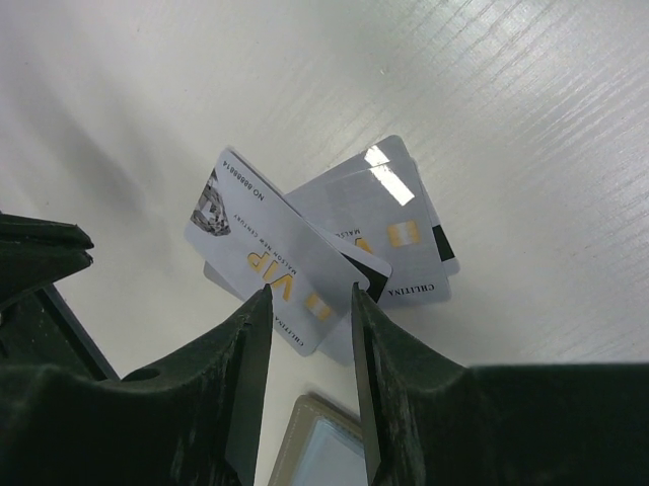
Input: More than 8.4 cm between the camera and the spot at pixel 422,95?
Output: Yep
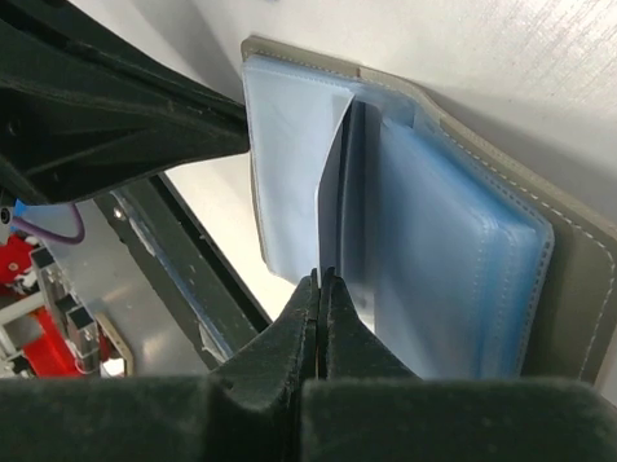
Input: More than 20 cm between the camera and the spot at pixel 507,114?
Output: Nope
